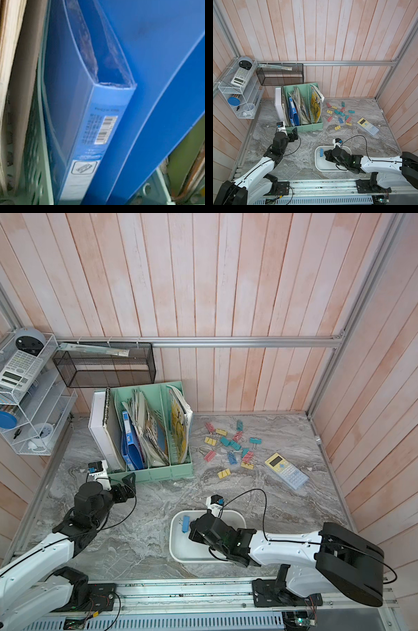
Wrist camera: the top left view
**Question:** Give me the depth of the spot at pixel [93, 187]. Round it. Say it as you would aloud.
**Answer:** nineteen centimetres

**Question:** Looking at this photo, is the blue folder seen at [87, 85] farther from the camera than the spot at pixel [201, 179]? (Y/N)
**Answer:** N

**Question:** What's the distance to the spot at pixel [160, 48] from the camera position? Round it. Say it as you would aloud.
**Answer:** twelve centimetres

